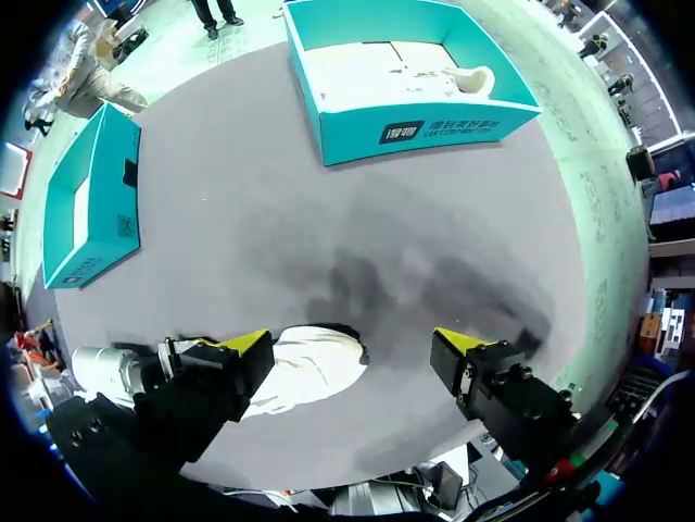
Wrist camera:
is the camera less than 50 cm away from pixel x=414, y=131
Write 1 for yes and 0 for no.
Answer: 1
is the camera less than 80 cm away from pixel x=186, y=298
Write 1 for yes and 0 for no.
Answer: 1
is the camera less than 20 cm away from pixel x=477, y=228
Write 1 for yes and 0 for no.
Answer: 0
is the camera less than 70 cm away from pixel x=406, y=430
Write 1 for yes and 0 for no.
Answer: 1
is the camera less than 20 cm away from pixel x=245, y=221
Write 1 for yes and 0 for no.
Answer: 0
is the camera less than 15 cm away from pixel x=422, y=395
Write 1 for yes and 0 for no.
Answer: 0
